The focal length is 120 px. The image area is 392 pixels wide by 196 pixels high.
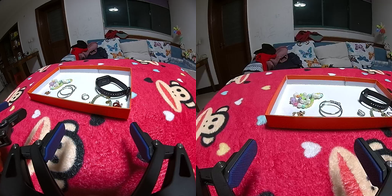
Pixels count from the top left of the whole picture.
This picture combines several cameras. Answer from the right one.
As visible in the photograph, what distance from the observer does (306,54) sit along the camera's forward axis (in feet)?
5.495

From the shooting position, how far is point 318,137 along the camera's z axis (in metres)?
0.185

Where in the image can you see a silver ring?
(361, 113)

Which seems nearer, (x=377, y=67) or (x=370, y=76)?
(x=370, y=76)

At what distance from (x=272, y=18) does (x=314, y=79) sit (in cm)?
187.6

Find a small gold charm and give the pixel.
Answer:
(299, 113)

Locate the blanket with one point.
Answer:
(286,163)

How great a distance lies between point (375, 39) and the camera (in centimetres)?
212.1

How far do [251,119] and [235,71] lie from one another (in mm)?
2301

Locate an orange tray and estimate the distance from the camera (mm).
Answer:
(335, 123), 185 mm

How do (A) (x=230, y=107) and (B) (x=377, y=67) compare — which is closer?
(A) (x=230, y=107)

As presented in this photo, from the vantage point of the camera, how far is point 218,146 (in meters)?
0.176

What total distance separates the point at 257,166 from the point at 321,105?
0.182m

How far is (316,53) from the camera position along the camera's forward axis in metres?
1.705

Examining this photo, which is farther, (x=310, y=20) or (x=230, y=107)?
(x=310, y=20)

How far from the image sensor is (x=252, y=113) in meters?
0.260

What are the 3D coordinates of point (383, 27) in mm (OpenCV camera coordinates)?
(1799, -1523, 1560)

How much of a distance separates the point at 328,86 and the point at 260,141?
24.9 cm

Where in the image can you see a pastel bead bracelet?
(305, 99)

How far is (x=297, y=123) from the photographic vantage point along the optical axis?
196 mm

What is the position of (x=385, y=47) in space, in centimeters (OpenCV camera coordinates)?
(191.4, -114.0, 175.2)

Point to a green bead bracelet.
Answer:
[378,112]

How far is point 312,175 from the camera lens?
0.419ft
